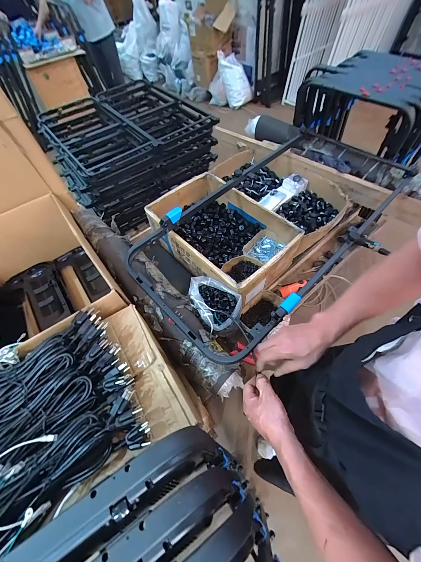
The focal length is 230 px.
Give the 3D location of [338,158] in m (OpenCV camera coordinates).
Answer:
(0.556, -0.535, 1.013)

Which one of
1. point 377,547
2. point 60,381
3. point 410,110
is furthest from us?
point 410,110

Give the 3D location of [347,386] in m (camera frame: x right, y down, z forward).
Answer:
(0.198, 0.153, 0.337)

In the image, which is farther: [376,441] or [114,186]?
[114,186]

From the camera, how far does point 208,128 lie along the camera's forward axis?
1.92m

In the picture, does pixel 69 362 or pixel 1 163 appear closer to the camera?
pixel 69 362

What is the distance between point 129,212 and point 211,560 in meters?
2.01

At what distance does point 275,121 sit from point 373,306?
128.6 centimetres

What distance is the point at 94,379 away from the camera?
20.50 inches

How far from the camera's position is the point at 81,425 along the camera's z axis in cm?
45.8

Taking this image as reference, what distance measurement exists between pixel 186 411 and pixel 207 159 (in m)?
2.11

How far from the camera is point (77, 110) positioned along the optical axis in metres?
2.13

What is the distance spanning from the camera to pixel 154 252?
42.78 inches

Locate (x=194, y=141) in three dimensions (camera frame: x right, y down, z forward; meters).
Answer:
(-0.139, -1.249, 2.079)

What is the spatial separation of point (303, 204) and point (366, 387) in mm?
933

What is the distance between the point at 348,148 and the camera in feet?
3.27

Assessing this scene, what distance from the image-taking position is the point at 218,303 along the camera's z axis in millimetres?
738

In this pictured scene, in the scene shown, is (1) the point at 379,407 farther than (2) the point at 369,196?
No

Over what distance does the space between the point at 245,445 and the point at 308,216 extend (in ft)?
3.74

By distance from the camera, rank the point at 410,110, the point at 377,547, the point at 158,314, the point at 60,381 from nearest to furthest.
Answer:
the point at 377,547 → the point at 60,381 → the point at 158,314 → the point at 410,110

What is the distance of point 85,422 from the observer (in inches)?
18.06

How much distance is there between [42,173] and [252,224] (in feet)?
2.60

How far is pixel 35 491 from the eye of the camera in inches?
15.75
